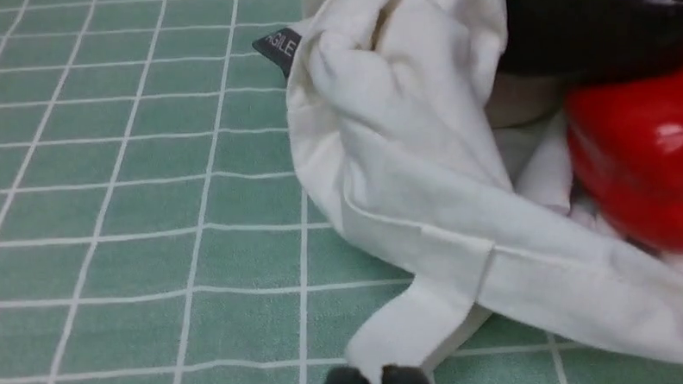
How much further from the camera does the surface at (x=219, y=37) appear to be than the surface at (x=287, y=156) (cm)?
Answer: The surface at (x=219, y=37) sits 10.1 centimeters further back.
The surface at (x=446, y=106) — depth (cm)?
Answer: The depth is 26.4 centimeters.
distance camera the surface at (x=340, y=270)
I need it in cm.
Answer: Estimated at 33.0 centimeters.
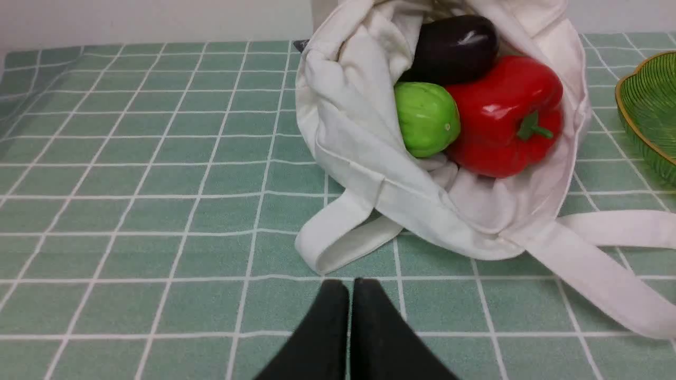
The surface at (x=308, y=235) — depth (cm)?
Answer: The depth is 32.2 centimeters.
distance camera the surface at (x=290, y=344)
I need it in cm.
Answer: Estimated at 8.5 centimeters.
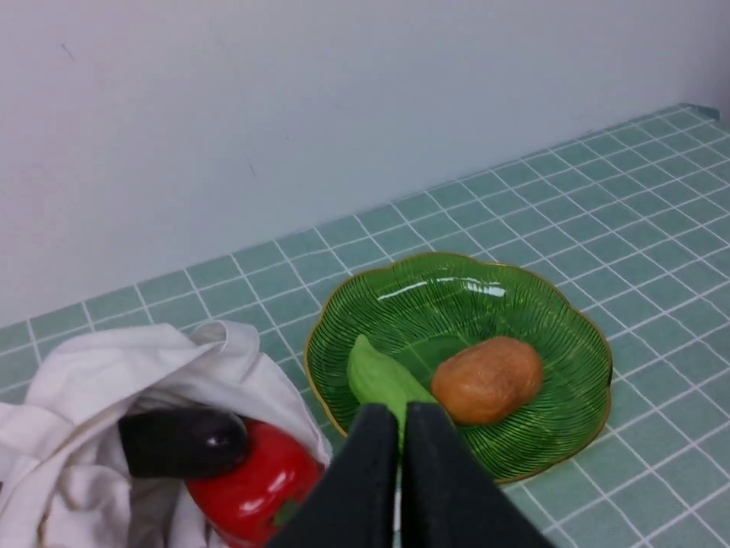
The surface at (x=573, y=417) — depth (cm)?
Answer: The depth is 53.4 centimeters.
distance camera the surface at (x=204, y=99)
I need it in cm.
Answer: Estimated at 58.7 centimeters.
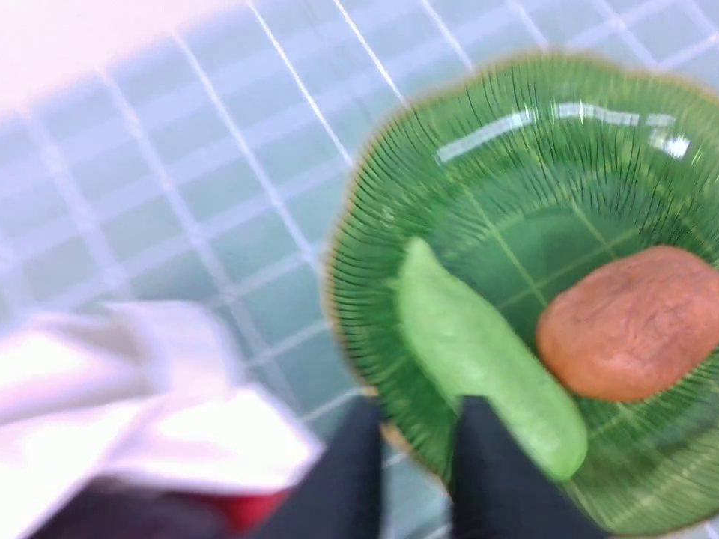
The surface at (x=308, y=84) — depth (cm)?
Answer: The depth is 41.1 centimeters.
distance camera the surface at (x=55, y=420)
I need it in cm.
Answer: Estimated at 20.9 centimeters.
